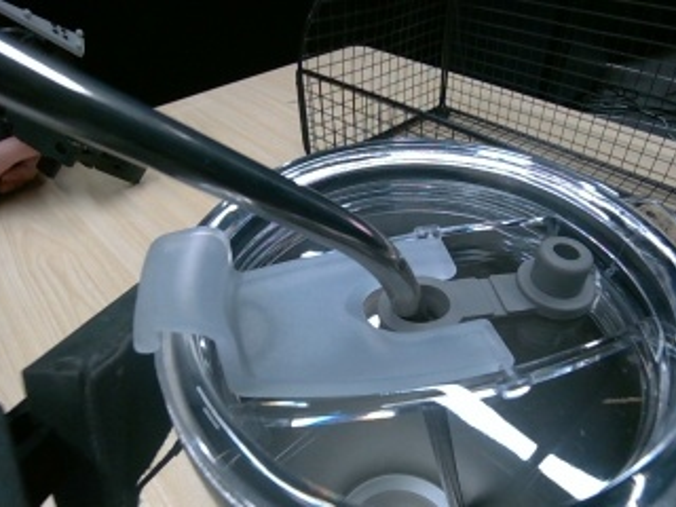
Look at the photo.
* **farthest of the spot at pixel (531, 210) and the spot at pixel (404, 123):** The spot at pixel (404, 123).
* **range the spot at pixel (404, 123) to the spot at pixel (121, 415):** 48.2 cm.
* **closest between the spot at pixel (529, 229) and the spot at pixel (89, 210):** The spot at pixel (529, 229).
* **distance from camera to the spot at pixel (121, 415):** 6.5 cm.
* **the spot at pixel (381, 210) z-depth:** 11.2 cm.
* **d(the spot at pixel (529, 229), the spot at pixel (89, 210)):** 40.9 cm.
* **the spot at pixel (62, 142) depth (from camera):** 38.9 cm.
